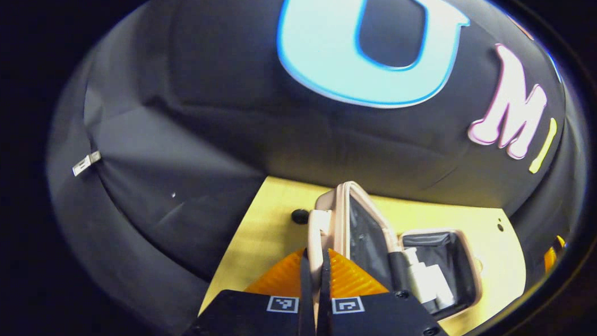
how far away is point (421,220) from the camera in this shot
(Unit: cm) 43.7 cm.
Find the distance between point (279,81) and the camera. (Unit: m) 0.255 m.
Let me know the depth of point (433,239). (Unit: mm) 319 mm.
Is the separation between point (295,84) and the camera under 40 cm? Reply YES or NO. YES.
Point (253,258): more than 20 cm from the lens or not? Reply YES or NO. YES.
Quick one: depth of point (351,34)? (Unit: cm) 17.1 cm.
